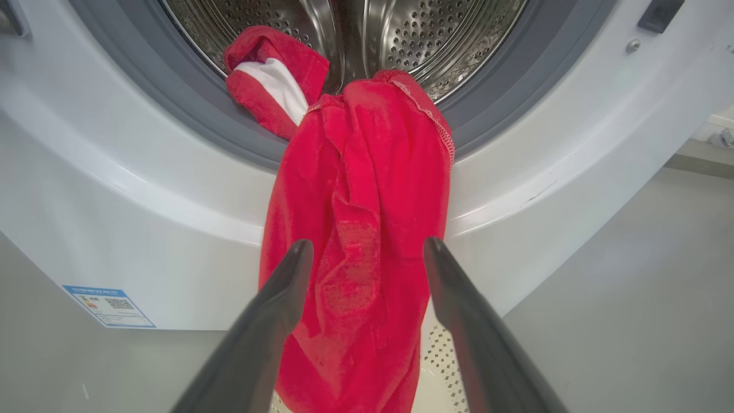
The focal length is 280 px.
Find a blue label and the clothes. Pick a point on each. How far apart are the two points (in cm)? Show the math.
Blue label: pixel (109, 307), depth ≈ 33.6 cm
Clothes: pixel (355, 229), depth ≈ 18.3 cm
Difference in the image plane ≈ 33.3 cm
Depth difference = 33.6 − 18.3 = 15.3 cm
Straight-line distance = √(difference in the image plane² + depth difference²) = √(33.3² + 15.3²) = 36.6 cm
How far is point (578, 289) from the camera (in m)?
0.584
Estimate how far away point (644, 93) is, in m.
0.183
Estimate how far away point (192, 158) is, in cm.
21.1
